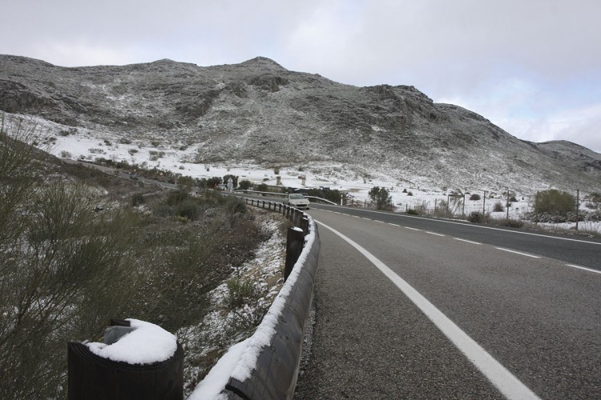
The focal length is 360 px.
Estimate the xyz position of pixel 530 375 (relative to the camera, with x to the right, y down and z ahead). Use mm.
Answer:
(1684, 1290, 2627)

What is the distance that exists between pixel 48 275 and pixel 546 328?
16.3 feet

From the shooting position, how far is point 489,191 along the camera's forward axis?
55.3 metres

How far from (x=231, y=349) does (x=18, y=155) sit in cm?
277

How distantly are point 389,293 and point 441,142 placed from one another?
81.5 metres

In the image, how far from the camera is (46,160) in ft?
12.5

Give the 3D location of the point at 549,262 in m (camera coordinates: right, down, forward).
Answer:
(4.91, 1.23, 7.07)

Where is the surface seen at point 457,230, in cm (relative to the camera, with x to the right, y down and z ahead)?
(561, 110, 1275)

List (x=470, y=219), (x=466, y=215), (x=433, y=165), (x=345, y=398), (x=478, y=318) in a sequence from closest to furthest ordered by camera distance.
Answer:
1. (x=345, y=398)
2. (x=478, y=318)
3. (x=470, y=219)
4. (x=466, y=215)
5. (x=433, y=165)

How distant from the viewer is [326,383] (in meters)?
2.61

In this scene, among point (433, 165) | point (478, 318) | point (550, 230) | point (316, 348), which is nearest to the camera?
point (316, 348)

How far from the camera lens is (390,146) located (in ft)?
243

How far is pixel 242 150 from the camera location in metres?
67.0

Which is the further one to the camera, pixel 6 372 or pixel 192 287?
pixel 192 287

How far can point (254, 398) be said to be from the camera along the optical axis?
138 centimetres

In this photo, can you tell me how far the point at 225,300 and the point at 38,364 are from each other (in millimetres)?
3506

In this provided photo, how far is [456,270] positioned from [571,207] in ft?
63.0

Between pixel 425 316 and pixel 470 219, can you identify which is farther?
pixel 470 219

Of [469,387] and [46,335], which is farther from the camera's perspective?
[46,335]

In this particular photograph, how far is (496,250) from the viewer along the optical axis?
8.55 metres

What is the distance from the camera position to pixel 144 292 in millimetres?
5555

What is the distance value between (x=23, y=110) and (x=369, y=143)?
64841mm

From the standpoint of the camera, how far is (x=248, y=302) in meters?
6.04
